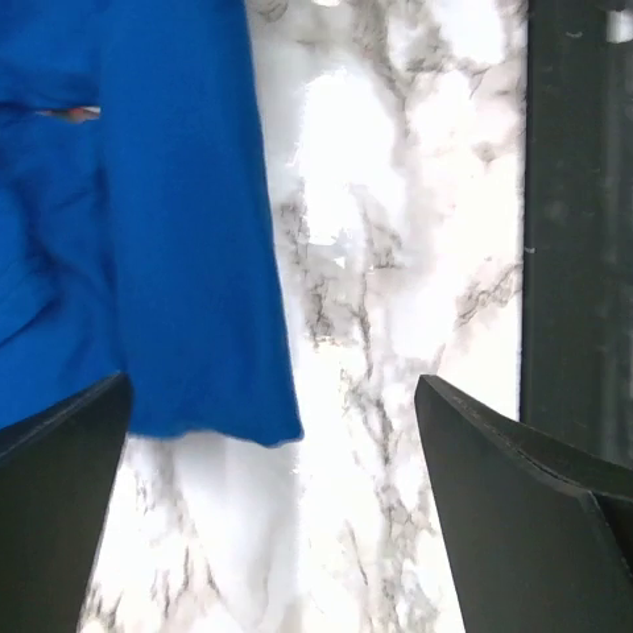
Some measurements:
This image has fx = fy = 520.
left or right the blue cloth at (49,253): left
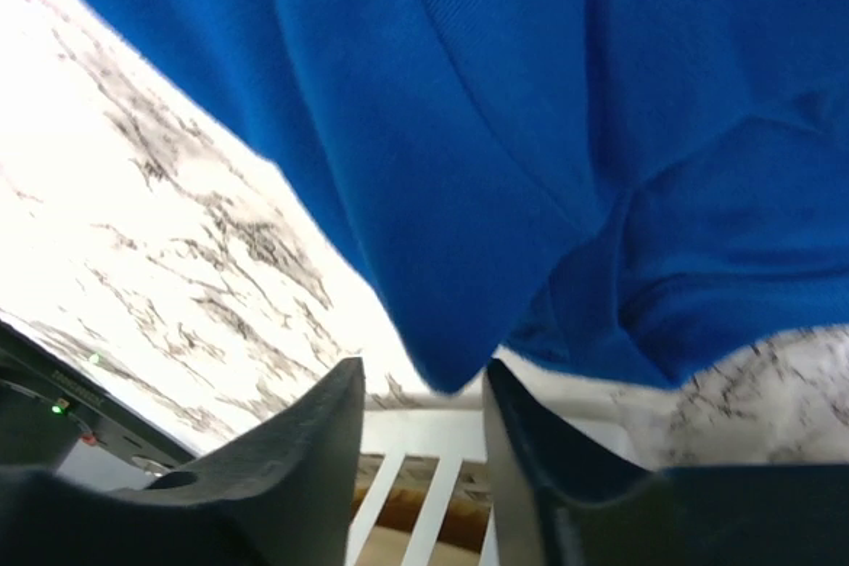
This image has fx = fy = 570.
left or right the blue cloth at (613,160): right
